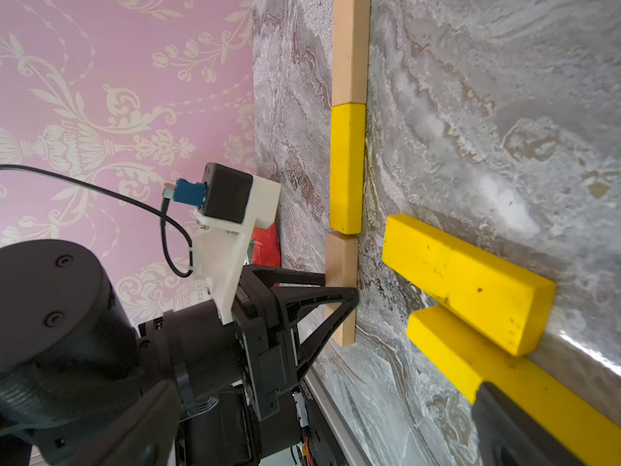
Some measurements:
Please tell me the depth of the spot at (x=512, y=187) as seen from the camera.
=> approximately 12.9 centimeters
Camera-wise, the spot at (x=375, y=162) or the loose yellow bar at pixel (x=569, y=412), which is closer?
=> the loose yellow bar at pixel (x=569, y=412)
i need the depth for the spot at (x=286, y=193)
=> approximately 40.1 centimeters
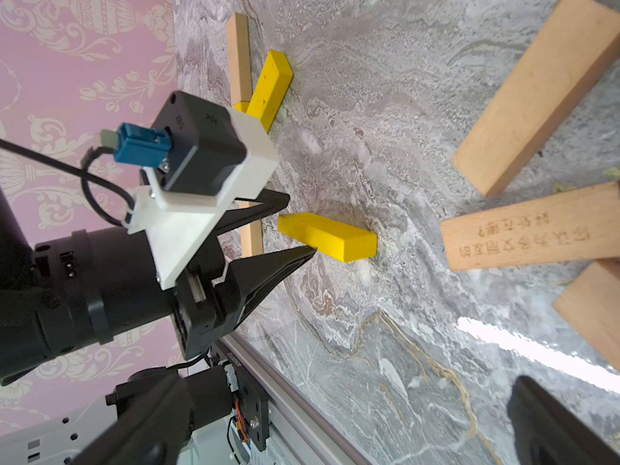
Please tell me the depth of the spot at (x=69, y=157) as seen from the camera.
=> approximately 63.2 centimeters
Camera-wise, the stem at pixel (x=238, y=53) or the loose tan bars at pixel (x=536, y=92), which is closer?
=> the loose tan bars
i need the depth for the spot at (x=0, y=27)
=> approximately 56.3 centimeters
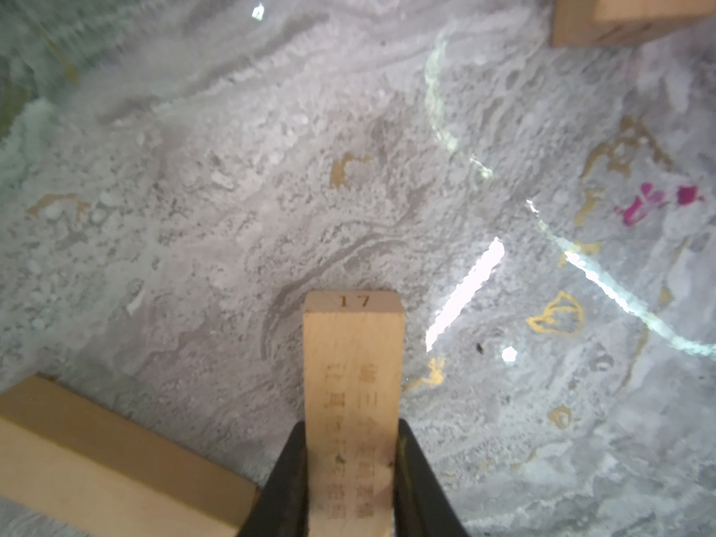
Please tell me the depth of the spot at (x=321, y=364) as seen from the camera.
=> approximately 7.4 centimeters
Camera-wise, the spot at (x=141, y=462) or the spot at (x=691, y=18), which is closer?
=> the spot at (x=691, y=18)
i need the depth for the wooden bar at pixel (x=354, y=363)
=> approximately 7.5 centimeters
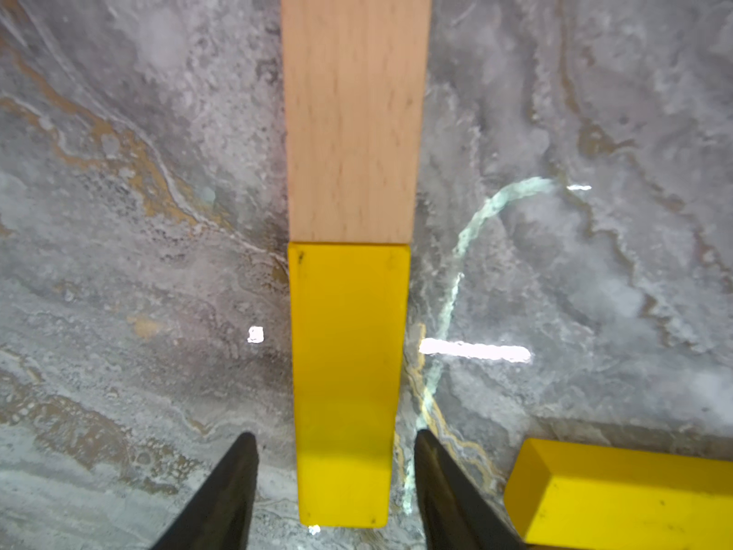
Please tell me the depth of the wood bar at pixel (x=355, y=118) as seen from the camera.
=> approximately 6.5 centimeters
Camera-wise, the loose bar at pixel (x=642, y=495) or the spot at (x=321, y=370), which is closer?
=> the spot at (x=321, y=370)
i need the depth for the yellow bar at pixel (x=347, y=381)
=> approximately 8.5 centimeters
